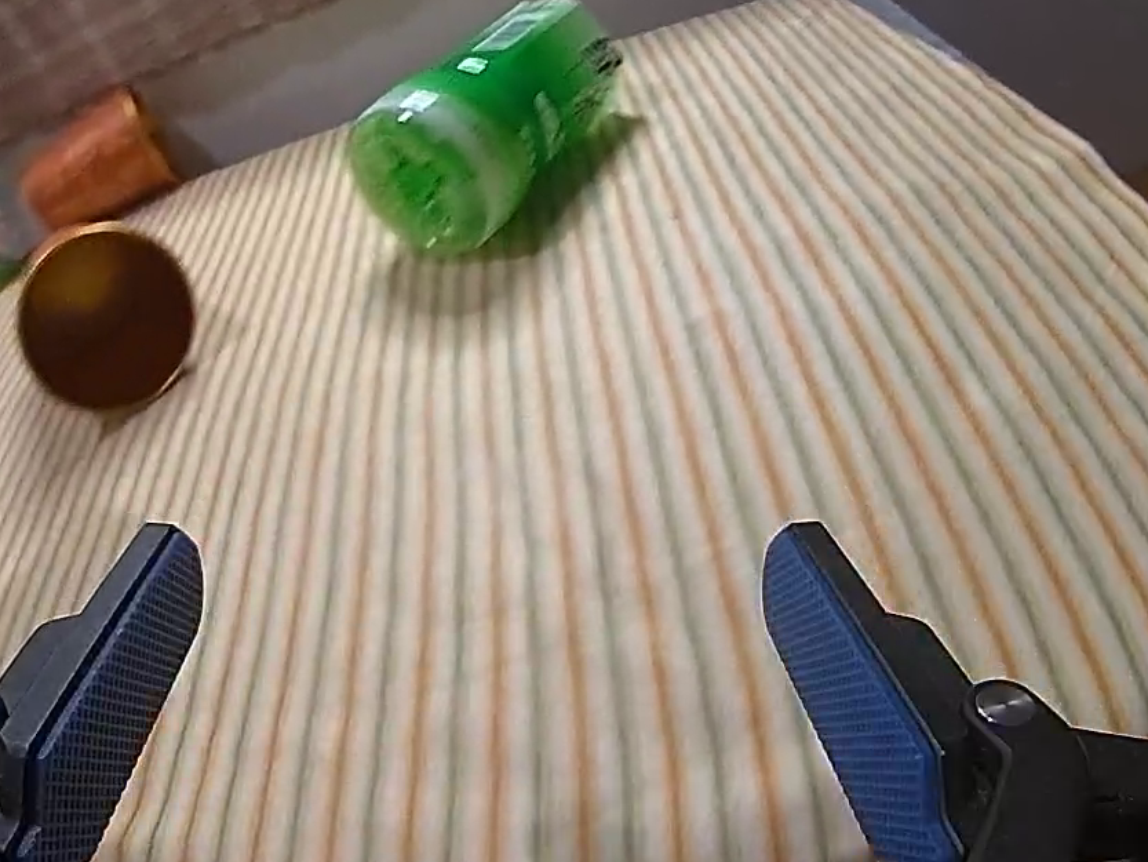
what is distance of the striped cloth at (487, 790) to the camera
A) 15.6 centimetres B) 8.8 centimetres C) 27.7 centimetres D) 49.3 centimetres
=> A) 15.6 centimetres
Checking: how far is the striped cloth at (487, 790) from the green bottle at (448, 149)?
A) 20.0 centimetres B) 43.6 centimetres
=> A) 20.0 centimetres
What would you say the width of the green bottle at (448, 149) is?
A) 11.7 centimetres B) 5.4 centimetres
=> B) 5.4 centimetres
